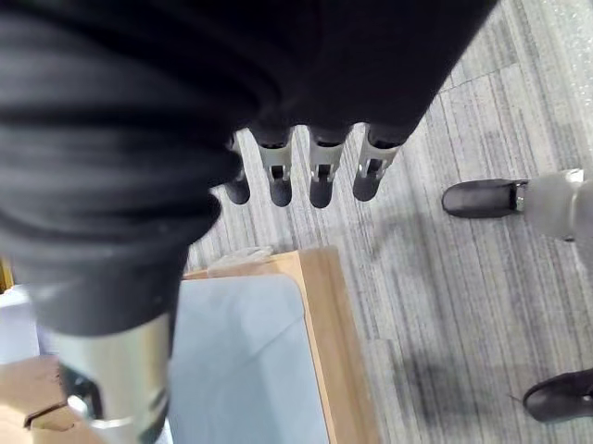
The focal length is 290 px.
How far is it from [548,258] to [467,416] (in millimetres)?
342

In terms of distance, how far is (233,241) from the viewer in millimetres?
768

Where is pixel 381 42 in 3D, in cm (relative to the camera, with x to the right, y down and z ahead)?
(2.2, -4.3, 6.5)

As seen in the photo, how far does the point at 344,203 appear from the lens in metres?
0.635

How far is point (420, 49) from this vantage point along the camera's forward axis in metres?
0.068

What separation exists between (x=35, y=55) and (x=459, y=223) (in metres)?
0.640

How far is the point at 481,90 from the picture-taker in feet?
1.742

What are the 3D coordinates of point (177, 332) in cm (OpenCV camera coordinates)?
(-8.1, 7.4, 22.2)

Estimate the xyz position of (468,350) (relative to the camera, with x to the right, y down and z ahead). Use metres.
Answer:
(0.363, 0.224, 0.573)

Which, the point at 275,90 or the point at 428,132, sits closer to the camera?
the point at 275,90

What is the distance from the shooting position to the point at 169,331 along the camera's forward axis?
0.082 metres

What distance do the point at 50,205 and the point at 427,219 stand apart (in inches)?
24.74

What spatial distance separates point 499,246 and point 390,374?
0.336 m

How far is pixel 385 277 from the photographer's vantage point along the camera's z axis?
0.620 metres

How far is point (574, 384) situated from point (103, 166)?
71.7cm

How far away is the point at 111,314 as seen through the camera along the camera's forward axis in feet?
0.216

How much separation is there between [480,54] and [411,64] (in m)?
0.632

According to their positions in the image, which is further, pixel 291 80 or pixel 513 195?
pixel 513 195

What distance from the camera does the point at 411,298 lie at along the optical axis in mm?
604

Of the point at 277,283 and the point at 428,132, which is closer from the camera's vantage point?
the point at 277,283

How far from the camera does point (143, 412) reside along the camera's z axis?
0.271ft

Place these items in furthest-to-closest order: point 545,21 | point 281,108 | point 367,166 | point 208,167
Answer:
point 545,21 → point 367,166 → point 281,108 → point 208,167

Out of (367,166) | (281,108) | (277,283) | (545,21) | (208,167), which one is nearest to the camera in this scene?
(208,167)
